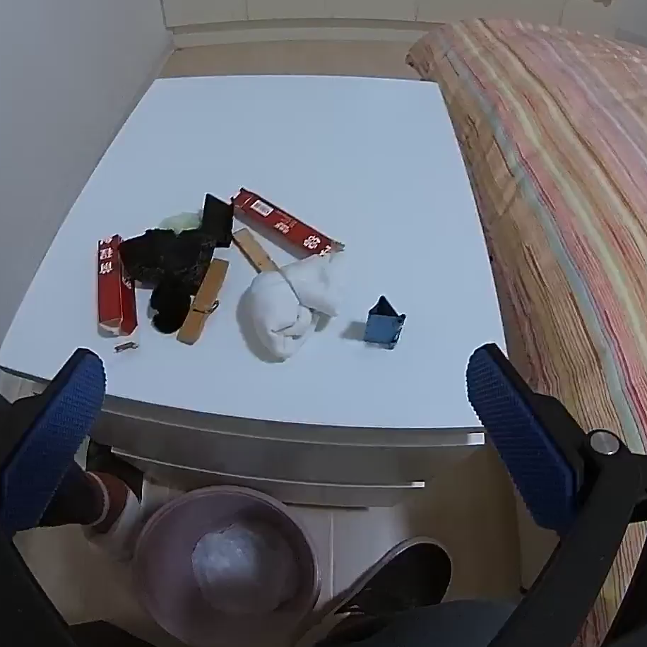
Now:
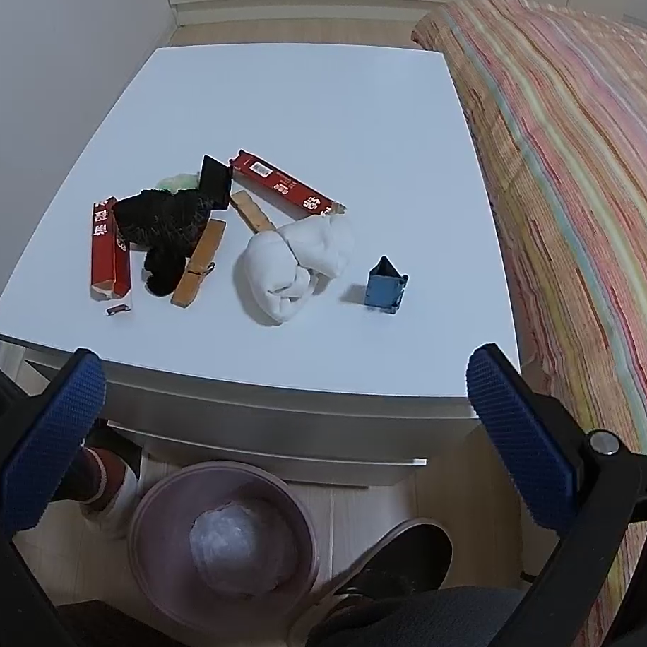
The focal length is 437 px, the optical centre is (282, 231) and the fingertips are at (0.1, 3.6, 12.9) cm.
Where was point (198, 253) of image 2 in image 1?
[203, 292]
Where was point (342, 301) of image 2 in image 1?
[342, 338]
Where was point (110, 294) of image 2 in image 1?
[117, 331]
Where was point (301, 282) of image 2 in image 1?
[303, 321]
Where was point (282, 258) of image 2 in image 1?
[284, 297]
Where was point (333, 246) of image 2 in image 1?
[332, 285]
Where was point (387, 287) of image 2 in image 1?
[386, 326]
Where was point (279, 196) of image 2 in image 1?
[280, 234]
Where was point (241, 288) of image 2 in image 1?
[245, 326]
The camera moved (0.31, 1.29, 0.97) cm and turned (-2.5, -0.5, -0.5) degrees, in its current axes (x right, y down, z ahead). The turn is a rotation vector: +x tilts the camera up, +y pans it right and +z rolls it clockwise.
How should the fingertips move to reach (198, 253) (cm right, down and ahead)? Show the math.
In image 1: (203, 292)
Lens distortion: small
Without the rotation = (203, 292) rotated by (2.5, 0.5, 0.5) degrees = (207, 272)
Disparity in y = 272 - 253 = 19 px
Pixels from centre = 272 - 231 = 41 px
Depth = (focal length · move down - pixels from centre · move ahead) / disparity = (437 · 1.29 - 41 · 0.97) / 19 = (563.73 - 39.77) / 19 = 523.96 / 19 = 27.6 cm
Right of the camera = (x - centre x) · depth / focal length = (198 - 282) · 27.6 / 437 = -5.3 cm
Down from the camera = (y - centre y) · depth / focal length = (253 - 231) · 27.6 / 437 = 1.4 cm
Offset = (right, down, depth) - fingertips = (-5.3, 1.4, 27.6) - (0.1, 3.6, 12.9) = (-5.4, -2.2, 14.7) cm
Between the fingers? no
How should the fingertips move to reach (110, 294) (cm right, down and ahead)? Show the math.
In image 1: (117, 331)
Lens distortion: too large to triangulate
Depth by eye ≈ 25.9 cm
Right of the camera ≈ -10.9 cm
Down from the camera ≈ 4.0 cm
Offset = (right, down, depth) - fingertips = (-10.9, 4.0, 25.9) - (0.1, 3.6, 12.9) = (-11.0, 0.4, 13.0) cm
Between the fingers? no
